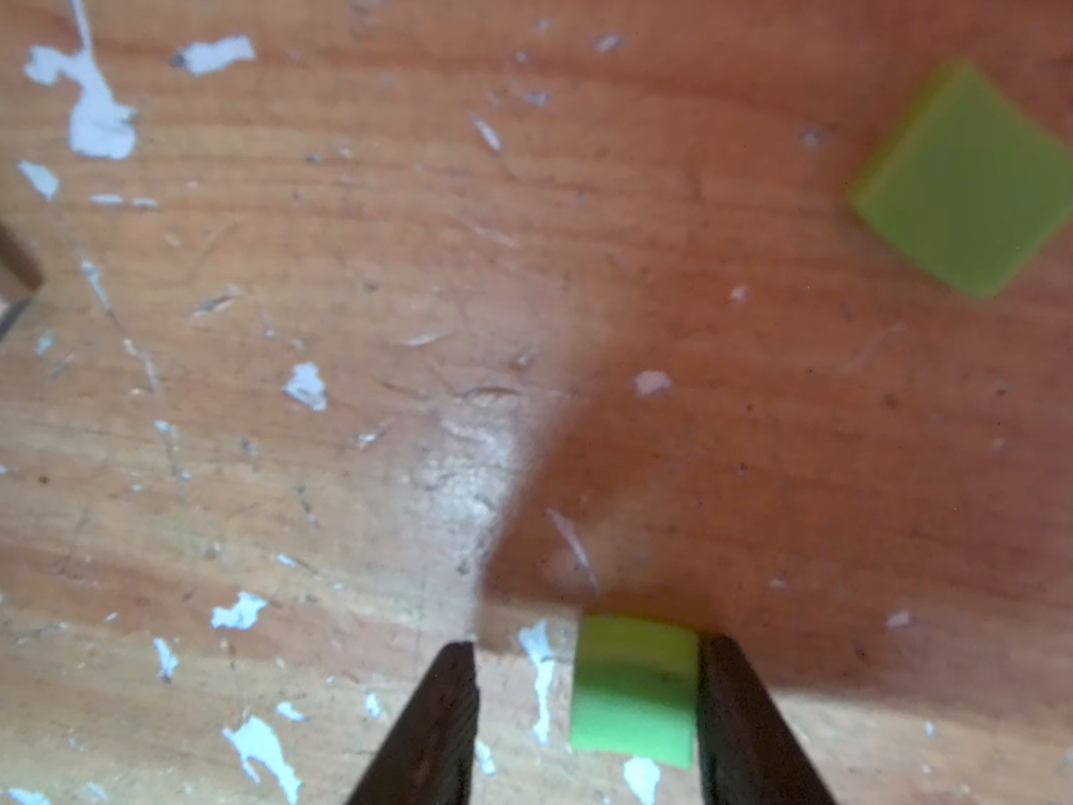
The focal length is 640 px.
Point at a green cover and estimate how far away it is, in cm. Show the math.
Location: (970, 186)
Endpoints: (896, 127), (1043, 243)
Apparent size = √((1043 - 896)² + (243 - 127)²) = 187 px
Physical size ≈ 1.9 cm
Depth = focal length × physical size / apparent size = 640 × 1.9 / 187 = 6.5 cm
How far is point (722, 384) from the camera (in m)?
0.085
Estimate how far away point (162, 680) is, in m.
0.118
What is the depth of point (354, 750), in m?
0.115
